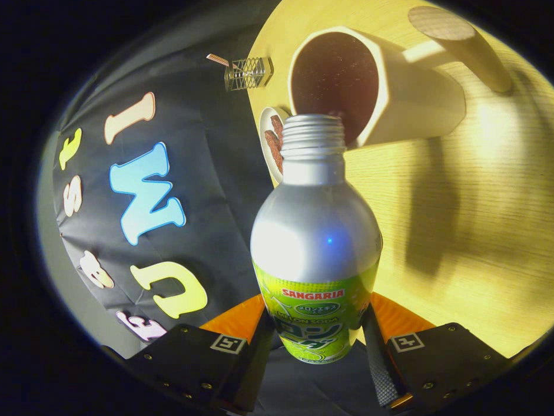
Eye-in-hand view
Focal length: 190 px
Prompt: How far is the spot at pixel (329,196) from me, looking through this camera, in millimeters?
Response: 76 mm

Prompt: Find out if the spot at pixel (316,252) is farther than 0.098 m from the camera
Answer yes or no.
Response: no

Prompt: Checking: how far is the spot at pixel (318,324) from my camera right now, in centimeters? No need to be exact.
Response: 8 cm

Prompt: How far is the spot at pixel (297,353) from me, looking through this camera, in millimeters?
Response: 108 mm

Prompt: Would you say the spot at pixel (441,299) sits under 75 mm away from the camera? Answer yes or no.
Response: no

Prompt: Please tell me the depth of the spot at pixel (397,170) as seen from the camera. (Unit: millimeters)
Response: 177 mm

